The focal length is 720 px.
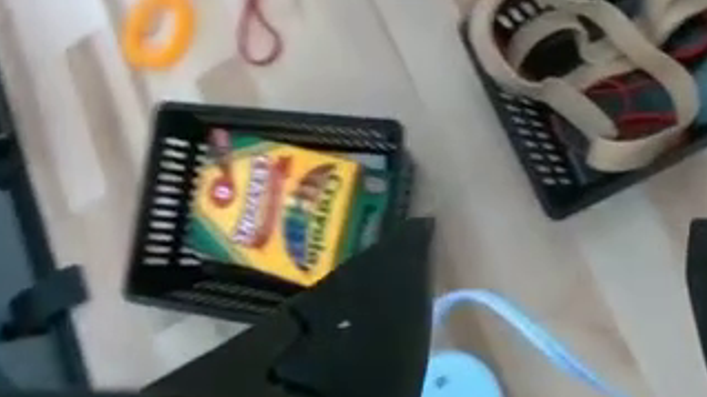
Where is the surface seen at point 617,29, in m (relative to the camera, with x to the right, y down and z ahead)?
(0.133, -0.085, 0.341)

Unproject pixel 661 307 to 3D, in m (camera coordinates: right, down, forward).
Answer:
(0.157, 0.057, 0.353)

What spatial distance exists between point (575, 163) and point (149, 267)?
9.64 inches

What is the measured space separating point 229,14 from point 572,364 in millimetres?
306

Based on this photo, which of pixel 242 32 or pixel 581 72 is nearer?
pixel 581 72

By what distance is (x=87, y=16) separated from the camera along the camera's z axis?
0.535 m

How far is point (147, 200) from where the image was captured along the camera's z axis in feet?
1.430

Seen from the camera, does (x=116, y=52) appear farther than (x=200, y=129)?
Yes

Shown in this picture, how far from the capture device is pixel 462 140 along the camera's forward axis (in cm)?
40.7

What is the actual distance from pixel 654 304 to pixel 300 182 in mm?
201

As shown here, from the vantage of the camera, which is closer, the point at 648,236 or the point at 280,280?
the point at 648,236

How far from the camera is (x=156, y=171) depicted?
43.7cm

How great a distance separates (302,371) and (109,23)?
19.95 inches

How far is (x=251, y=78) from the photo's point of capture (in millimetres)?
472

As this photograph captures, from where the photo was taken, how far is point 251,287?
44.9cm

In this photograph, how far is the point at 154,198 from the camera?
0.437 m

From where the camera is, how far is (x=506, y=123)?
13.39 inches

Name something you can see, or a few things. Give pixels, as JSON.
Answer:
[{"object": "black mesh tray", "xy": [185, 154]}]
